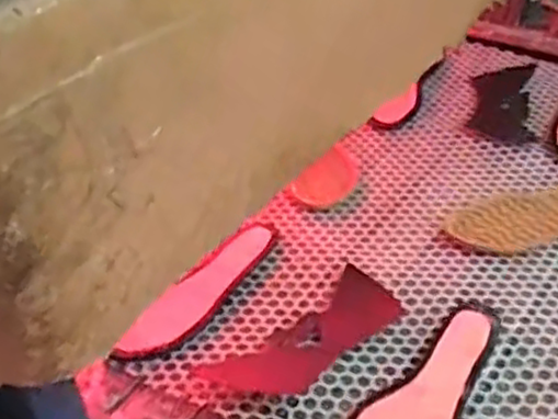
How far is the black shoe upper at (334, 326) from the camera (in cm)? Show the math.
Endpoints: (234, 390), (385, 287)
Real span ≈ 17.3 cm
Apparent span = √((385 - 234)² + (390 - 287)²) = 183 px
Focal length ≈ 770 px
Distance from the camera = focal length × real span / apparent span = 770 × 17.3 / 183 = 72.8 cm
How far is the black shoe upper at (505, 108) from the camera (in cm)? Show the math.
Endpoints: (508, 67), (508, 144)
Real span ≈ 10.7 cm
Apparent span = 144 - 67 = 77 px
Distance from the camera = focal length × real span / apparent span = 770 × 10.7 / 77 = 107.0 cm
